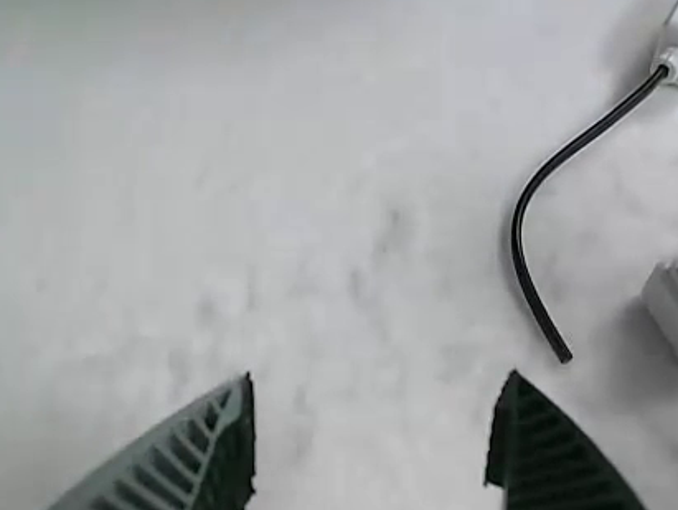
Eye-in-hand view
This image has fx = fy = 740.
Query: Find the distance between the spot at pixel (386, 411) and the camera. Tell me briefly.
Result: The spot at pixel (386, 411) lies at roughly 226 millimetres from the camera.
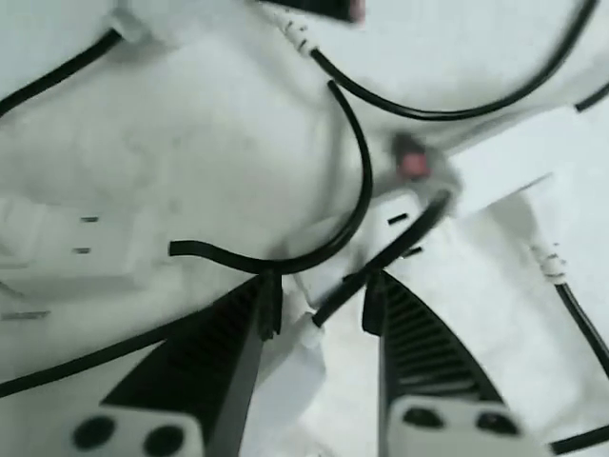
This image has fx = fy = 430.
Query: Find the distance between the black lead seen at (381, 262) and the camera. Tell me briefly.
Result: The black lead seen at (381, 262) lies at roughly 141 millimetres from the camera.
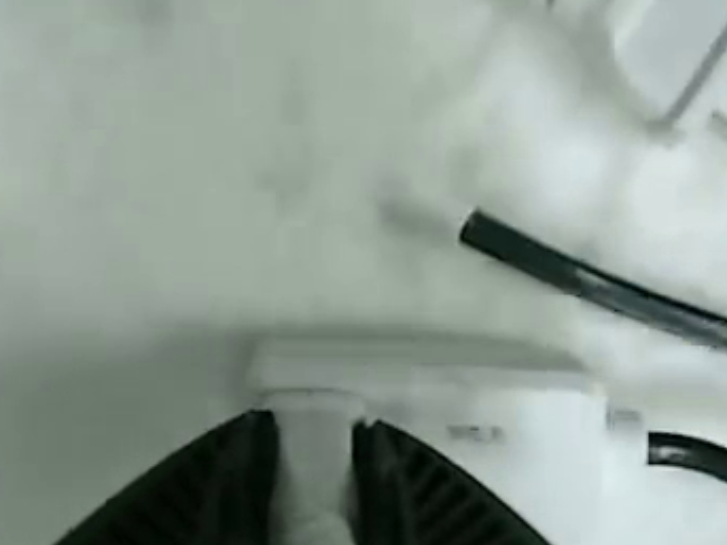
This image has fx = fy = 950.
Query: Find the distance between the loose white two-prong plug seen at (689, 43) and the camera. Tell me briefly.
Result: The loose white two-prong plug seen at (689, 43) lies at roughly 140 millimetres from the camera.
